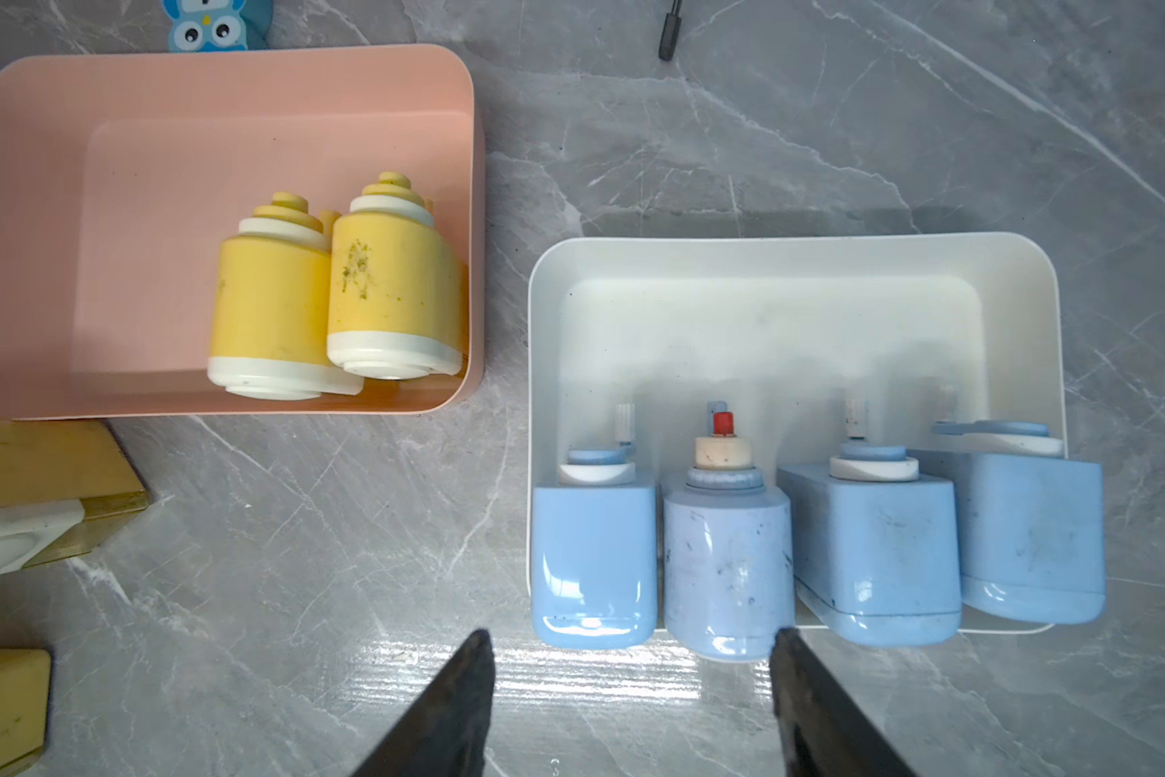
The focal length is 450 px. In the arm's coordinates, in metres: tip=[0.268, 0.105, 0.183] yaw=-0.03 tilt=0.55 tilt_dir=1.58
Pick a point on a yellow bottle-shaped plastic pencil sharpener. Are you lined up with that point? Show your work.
Yellow bottle-shaped plastic pencil sharpener: pixel (266, 361)
Spot straight below the gripper: (642, 547)
Offset right in the image ≈ -0.158 m
Offset up in the image ≈ 0.071 m
Image right, in the arm's axes = (cos(yaw), sin(yaw)) = (cos(-0.03), sin(-0.03)) = (1.000, -0.030)
Image up, in the arm's axes = (-sin(yaw), cos(yaw)) = (0.030, 1.000)
Move = offset right * image right + offset up * image up = -0.158 * (1.000, -0.030) + 0.071 * (0.030, 1.000) = (-0.156, 0.076) m
New position = tip + move = (0.268, 0.105) + (-0.156, 0.076) = (0.112, 0.181) m
Distance to move = sqrt((-0.156)^2 + 0.076^2) = 0.174 m
Lined up (within 0.02 m)? 0.174 >= 0.02, so no
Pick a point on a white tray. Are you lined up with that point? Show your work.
White tray: pixel (771, 325)
Spot straight below the gripper: (642, 547)
Offset right in the image ≈ 0.075 m
Offset up in the image ≈ 0.105 m
Image right, in the arm's axes = (cos(yaw), sin(yaw)) = (cos(-0.03), sin(-0.03)) = (1.000, -0.030)
Image up, in the arm's axes = (-sin(yaw), cos(yaw)) = (0.030, 1.000)
Move = offset right * image right + offset up * image up = 0.075 * (1.000, -0.030) + 0.105 * (0.030, 1.000) = (0.078, 0.103) m
New position = tip + move = (0.268, 0.105) + (0.078, 0.103) = (0.346, 0.208) m
Distance to move = sqrt(0.078^2 + 0.103^2) = 0.129 m
Lined up (within 0.02 m)? 0.129 >= 0.02, so no
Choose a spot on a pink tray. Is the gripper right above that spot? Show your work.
Pink tray: pixel (150, 144)
Spot straight below the gripper: (642, 547)
Offset right in the image ≈ -0.311 m
Offset up in the image ≈ 0.212 m
Image right, in the arm's axes = (cos(yaw), sin(yaw)) = (cos(-0.03), sin(-0.03)) = (1.000, -0.030)
Image up, in the arm's axes = (-sin(yaw), cos(yaw)) = (0.030, 1.000)
Move = offset right * image right + offset up * image up = -0.311 * (1.000, -0.030) + 0.212 * (0.030, 1.000) = (-0.305, 0.221) m
New position = tip + move = (0.268, 0.105) + (-0.305, 0.221) = (-0.037, 0.326) m
Distance to move = sqrt((-0.305)^2 + 0.221^2) = 0.377 m
Lined up (within 0.02 m)? 0.377 >= 0.02, so no
